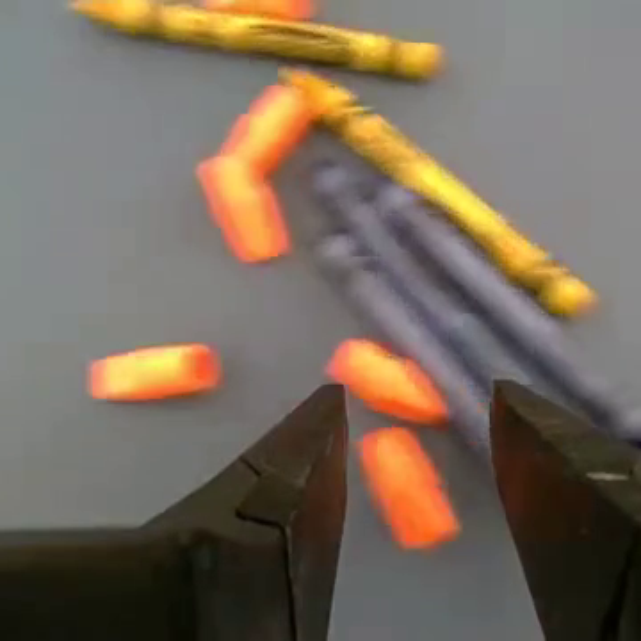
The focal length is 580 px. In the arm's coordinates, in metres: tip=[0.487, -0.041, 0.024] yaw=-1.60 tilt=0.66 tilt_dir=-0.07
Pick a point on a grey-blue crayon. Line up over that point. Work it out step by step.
Grey-blue crayon: pixel (353, 267)
Spot straight below the gripper: (408, 427)
Gap right in the picture ≈ -0.012 m
Gap up in the picture ≈ 0.038 m
Picture right, in the arm's axes = (cos(yaw), sin(yaw)) = (cos(-1.60), sin(-1.60)) = (-0.029, -1.000)
Picture up, in the arm's axes = (-sin(yaw), cos(yaw)) = (1.000, -0.029)
Move = gap right × picture right + gap up × picture up = -0.012 × (-0.029, -1.000) + 0.038 × (1.000, -0.029) = (0.038, 0.011) m
Goal = tip + move = (0.487, -0.041) + (0.038, 0.011) = (0.525, -0.030) m
Distance to move = √(0.038² + 0.011²) = 0.040 m
Lined up before moving (within 0.02 m)? 0.040 ≥ 0.02, so no
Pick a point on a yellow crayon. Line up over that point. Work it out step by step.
Yellow crayon: pixel (365, 130)
Spot straight below the gripper: (408, 427)
Gap right in the picture ≈ -0.009 m
Gap up in the picture ≈ 0.070 m
Picture right, in the arm's axes = (cos(yaw), sin(yaw)) = (cos(-1.60), sin(-1.60)) = (-0.029, -1.000)
Picture up, in the arm's axes = (-sin(yaw), cos(yaw)) = (1.000, -0.029)
Move = gap right × picture right + gap up × picture up = -0.009 × (-0.029, -1.000) + 0.070 × (1.000, -0.029) = (0.070, 0.007) m
Goal = tip + move = (0.487, -0.041) + (0.070, 0.007) = (0.557, -0.034) m
Distance to move = √(0.070² + 0.007²) = 0.070 m
Lined up before moving (within 0.02 m)? 0.070 ≥ 0.02, so no
